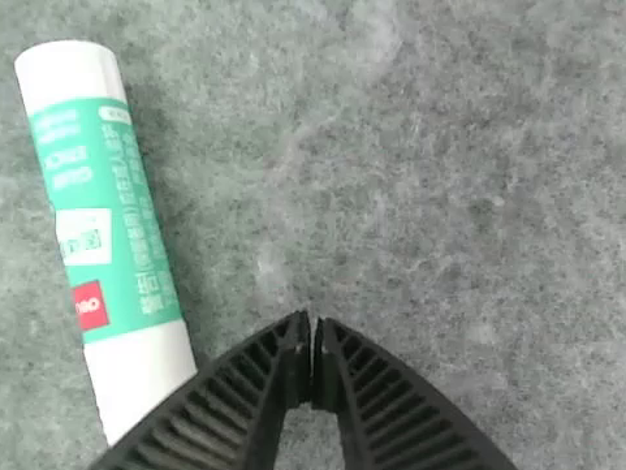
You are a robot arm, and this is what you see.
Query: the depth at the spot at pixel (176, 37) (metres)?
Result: ~0.141 m
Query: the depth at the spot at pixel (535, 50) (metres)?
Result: ~0.143 m
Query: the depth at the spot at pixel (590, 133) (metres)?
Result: ~0.142 m
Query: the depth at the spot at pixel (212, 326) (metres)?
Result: ~0.135 m
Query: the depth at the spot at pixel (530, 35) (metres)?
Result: ~0.143 m
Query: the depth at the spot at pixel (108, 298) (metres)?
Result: ~0.117 m
